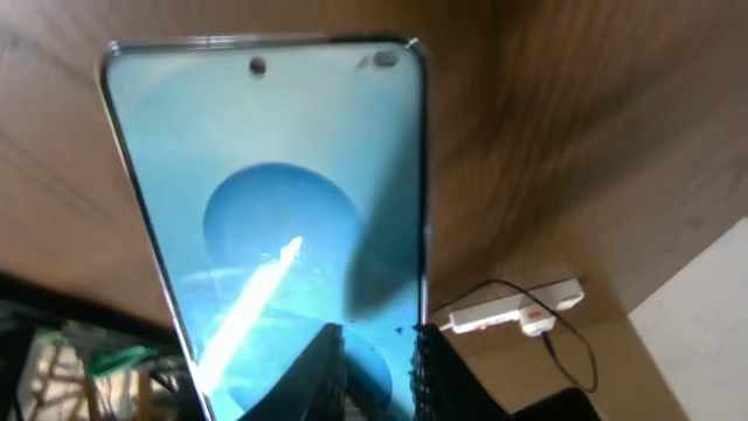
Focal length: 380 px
the phone at pixel <269, 128> left or right of hand = left
vertical TCP jog to the phone at pixel <269, 128> in wrist frame (centimetres; positive means down) = -5
